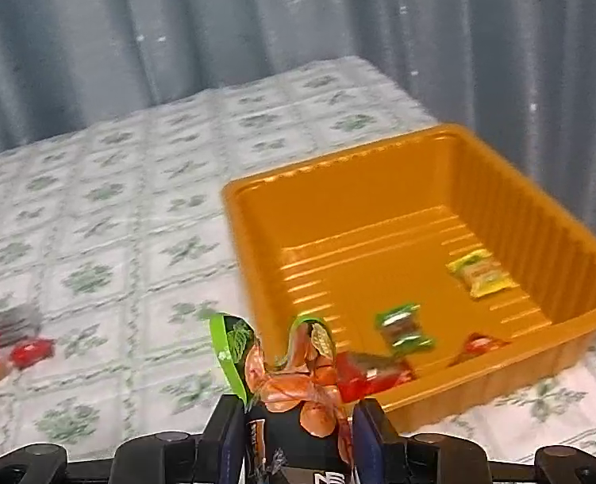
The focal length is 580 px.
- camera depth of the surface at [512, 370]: 30.8 centimetres
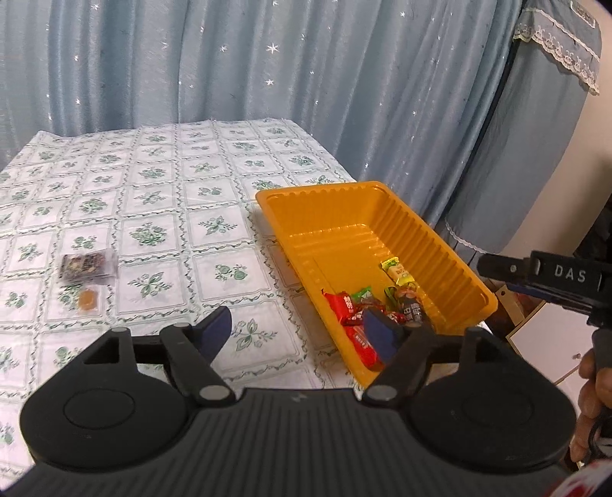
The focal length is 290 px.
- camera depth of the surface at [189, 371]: 6.9 centimetres
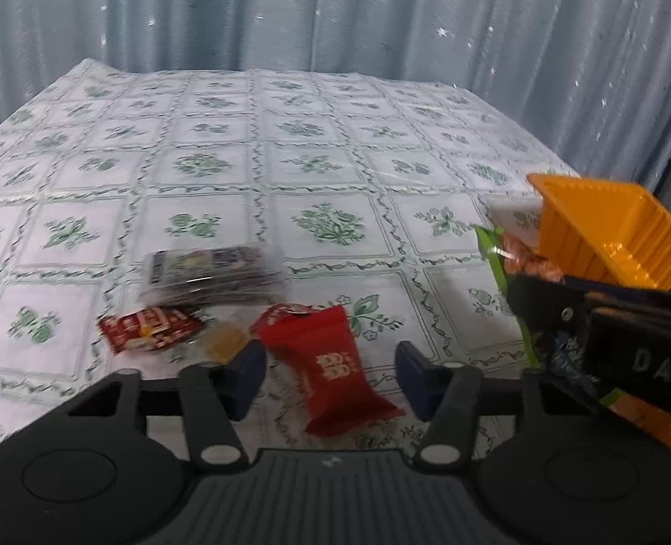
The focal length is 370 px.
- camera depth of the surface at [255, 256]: 21.9 centimetres
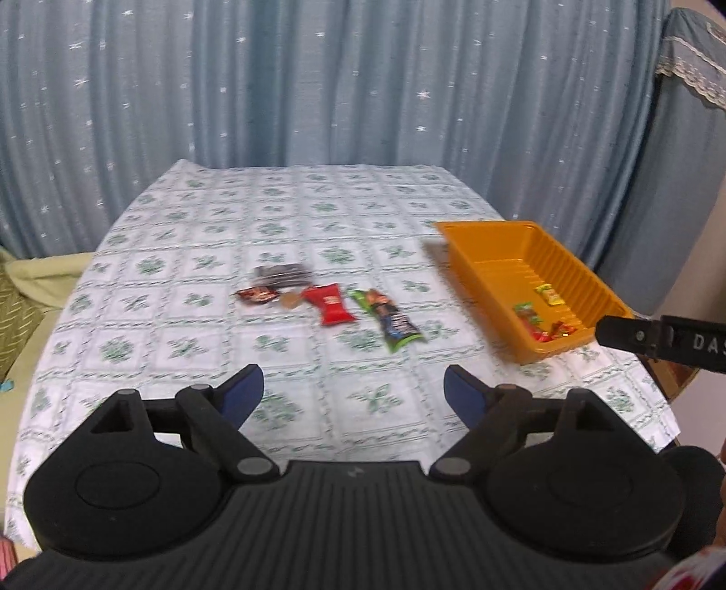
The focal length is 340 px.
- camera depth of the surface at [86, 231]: 85.3 centimetres
